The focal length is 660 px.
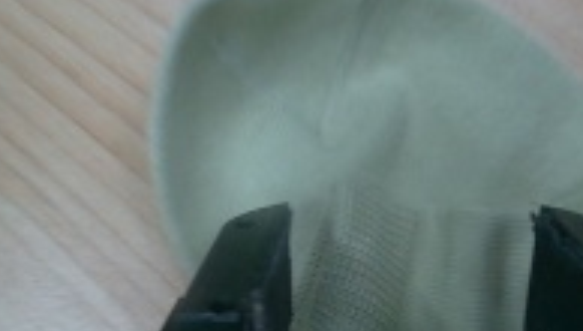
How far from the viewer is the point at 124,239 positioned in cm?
12.5

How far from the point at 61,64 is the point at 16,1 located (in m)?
0.018

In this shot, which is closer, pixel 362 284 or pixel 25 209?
pixel 362 284

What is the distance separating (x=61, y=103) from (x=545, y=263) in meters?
0.097

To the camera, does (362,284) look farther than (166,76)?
No

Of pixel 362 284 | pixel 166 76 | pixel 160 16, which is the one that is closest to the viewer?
pixel 362 284

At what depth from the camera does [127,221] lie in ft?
0.414

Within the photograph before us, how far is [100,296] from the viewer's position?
122 millimetres

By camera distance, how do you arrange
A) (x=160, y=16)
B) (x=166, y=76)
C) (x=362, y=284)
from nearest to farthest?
(x=362, y=284) < (x=166, y=76) < (x=160, y=16)

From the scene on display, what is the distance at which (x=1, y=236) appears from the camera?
128 mm

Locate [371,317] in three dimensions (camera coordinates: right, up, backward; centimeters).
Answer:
(1.2, -2.2, -9.3)

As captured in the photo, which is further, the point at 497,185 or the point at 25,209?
the point at 25,209

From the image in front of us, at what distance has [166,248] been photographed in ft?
0.390

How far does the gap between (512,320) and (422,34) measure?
0.161ft

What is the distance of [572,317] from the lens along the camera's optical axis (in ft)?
0.252

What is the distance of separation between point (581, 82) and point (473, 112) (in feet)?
0.108

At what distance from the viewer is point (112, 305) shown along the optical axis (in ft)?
0.399

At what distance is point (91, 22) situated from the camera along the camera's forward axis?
14.0 cm

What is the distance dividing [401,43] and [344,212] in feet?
0.103

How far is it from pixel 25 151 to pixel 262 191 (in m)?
0.055

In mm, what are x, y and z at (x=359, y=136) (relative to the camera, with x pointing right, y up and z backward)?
(11, 4, -103)

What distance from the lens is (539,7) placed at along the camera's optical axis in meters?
0.130

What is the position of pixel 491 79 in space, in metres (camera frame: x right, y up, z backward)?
(0.032, 0.014, -0.104)
